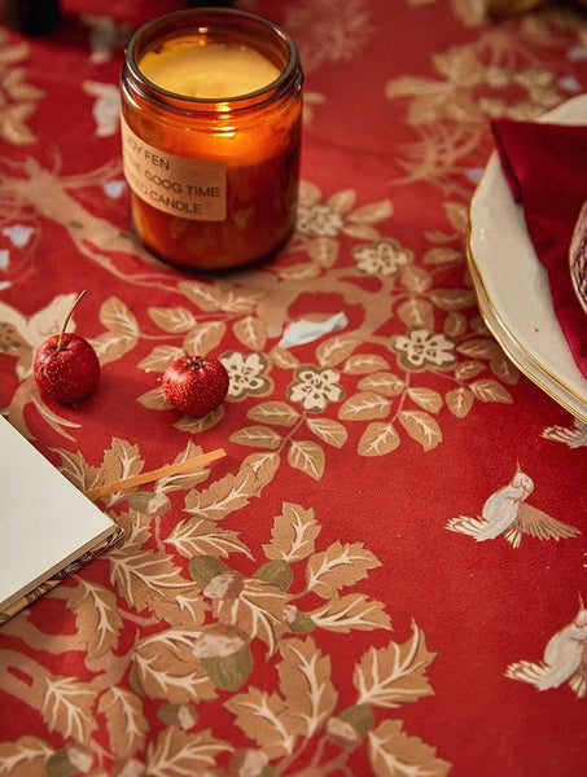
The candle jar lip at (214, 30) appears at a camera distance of 573 millimetres.
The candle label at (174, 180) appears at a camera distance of 546 millimetres.
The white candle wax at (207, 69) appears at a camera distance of 564 millimetres.
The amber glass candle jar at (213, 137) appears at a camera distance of 536 millimetres.
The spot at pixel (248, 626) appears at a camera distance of 488 millimetres.
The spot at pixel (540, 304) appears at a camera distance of 544 millimetres.
